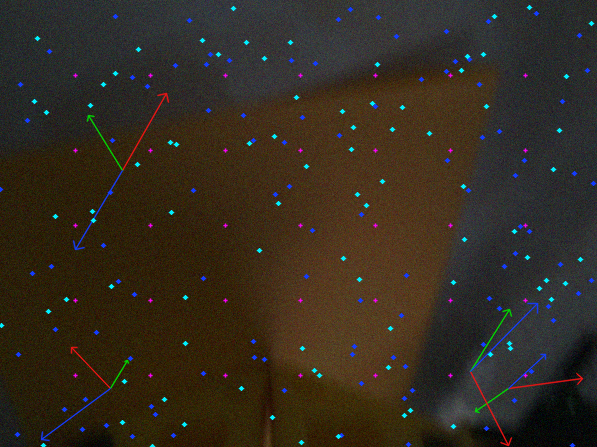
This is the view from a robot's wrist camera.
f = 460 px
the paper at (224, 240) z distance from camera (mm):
68
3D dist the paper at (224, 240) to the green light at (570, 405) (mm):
437
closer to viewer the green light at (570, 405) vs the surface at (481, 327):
surface at (481, 327)
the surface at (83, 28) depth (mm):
45
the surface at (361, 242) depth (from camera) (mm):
93
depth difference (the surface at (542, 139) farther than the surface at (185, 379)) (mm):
81
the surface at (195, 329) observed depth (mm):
71
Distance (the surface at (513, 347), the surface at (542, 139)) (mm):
135
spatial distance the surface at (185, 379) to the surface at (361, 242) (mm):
43
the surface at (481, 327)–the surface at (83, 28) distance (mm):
184
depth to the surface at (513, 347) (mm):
248
